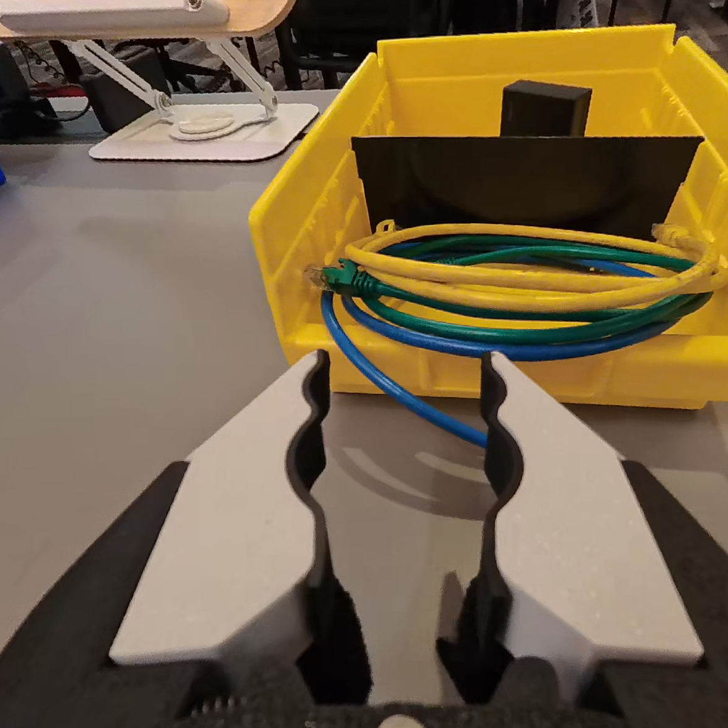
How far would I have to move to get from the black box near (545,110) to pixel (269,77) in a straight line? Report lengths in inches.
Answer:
About 120.2 in.
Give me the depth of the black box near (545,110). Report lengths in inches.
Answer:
Around 12.6 in.
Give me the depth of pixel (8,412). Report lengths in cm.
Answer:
Depth: 29.5 cm.
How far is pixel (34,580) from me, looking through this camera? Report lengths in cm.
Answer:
Depth: 21.3 cm.
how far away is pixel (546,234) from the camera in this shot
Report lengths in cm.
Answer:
The depth is 28.2 cm.
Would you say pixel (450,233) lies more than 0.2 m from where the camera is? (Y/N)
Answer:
Y
